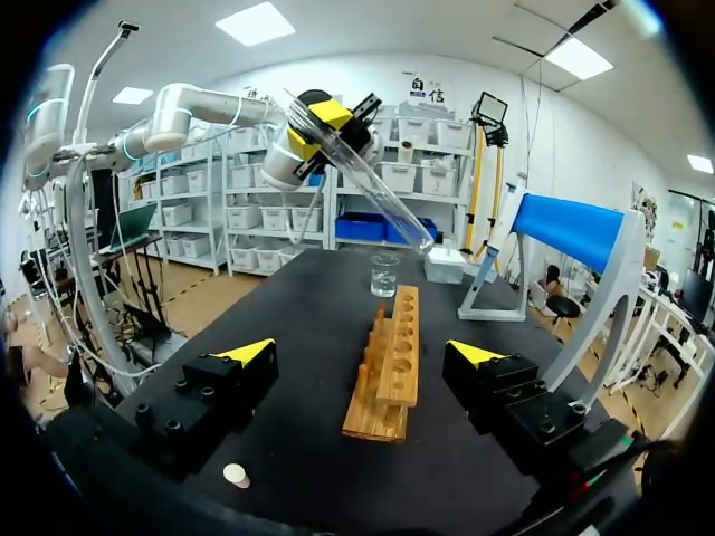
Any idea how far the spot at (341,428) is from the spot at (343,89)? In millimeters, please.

2781 mm

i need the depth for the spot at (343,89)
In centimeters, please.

207.4 cm

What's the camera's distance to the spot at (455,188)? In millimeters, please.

2112 mm

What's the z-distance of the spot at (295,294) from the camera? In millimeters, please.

529 mm

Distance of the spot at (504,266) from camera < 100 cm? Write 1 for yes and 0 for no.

0

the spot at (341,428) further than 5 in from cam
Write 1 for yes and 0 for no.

1

